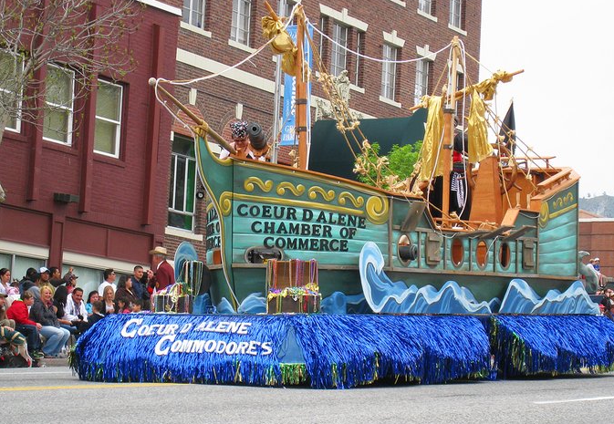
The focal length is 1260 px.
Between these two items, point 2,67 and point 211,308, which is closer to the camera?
point 211,308

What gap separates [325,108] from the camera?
3168 centimetres

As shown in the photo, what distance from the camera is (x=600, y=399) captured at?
1210 centimetres

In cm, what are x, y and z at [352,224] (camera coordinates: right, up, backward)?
(53, -15, -1474)

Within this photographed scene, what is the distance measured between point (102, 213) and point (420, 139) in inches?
264

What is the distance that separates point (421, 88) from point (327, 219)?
2420 cm

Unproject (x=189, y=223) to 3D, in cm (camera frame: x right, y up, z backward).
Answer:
(-272, -27, -2910)

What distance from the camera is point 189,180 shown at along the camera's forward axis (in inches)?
1150

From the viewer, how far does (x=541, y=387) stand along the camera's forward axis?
14378mm

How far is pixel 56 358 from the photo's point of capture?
62.5 ft

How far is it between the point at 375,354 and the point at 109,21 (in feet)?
42.9

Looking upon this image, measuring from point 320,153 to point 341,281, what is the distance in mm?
6414

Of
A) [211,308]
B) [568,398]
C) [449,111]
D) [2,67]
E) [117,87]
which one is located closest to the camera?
[568,398]

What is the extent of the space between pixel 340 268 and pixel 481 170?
14.6 feet

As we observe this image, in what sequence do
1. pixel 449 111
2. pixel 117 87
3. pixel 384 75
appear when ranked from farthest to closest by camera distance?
pixel 384 75 > pixel 117 87 > pixel 449 111

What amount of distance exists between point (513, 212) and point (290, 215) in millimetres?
4143

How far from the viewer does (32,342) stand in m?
18.4

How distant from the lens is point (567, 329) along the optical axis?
1713 centimetres

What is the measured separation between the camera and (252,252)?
14.1 m

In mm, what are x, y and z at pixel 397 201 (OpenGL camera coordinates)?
(1094, 133, -15284)

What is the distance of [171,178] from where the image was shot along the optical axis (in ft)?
93.8

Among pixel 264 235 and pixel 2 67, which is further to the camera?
pixel 2 67
